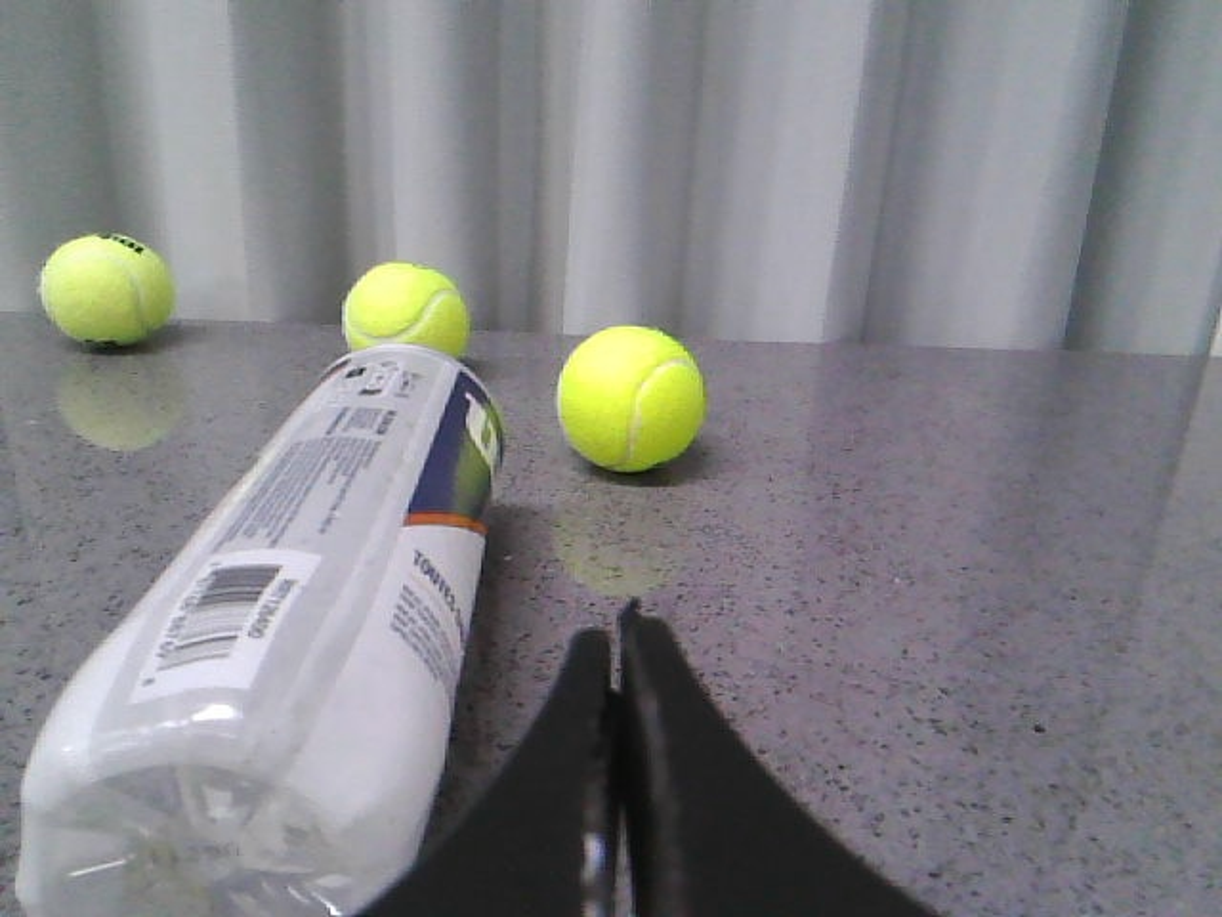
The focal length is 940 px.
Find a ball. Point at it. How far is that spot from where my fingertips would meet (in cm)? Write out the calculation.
Where the fingertips would meet: at (628, 694), depth ≈ 11.7 cm
Ball: at (631, 390), depth ≈ 40.1 cm
Forward = object depth − fingertip depth = 40.1 − 11.7 = 28.4 cm
Right of the fingertips ≈ 0.8 cm
Down from the fingertips ≈ -5.1 cm
Distance = √(forward² + right² + down²) = √(28.4² + 0.8² + (-5.1)²) = 28.9 cm
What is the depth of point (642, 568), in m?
0.352
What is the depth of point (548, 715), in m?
0.090
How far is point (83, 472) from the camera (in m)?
0.400
